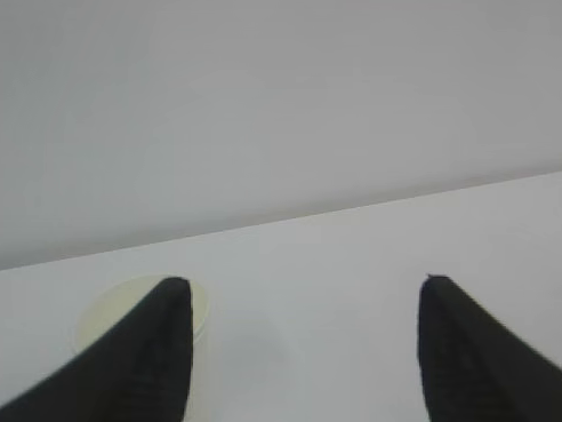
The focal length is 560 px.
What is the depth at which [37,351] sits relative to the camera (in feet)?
1.34

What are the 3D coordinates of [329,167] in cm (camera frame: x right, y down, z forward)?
(4.9, -4.4, 56.5)

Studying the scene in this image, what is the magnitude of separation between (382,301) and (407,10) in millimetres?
258

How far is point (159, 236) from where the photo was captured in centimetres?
55.4

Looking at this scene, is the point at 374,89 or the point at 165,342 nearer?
the point at 165,342

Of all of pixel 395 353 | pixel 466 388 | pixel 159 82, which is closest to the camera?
pixel 466 388

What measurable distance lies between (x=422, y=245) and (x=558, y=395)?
0.44 m

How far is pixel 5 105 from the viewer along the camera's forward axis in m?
0.45

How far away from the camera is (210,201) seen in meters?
0.55

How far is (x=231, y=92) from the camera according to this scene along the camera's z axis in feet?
1.61

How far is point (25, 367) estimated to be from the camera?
39.6cm

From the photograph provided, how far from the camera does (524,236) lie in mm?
516

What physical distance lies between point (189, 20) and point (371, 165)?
0.24 metres

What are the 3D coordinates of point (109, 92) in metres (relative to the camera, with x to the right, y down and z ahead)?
(-0.141, -0.098, 0.462)

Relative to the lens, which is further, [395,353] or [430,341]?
[395,353]

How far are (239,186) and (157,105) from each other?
0.12 m

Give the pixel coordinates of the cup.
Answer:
[114,309]

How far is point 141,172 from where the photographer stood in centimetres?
51.1
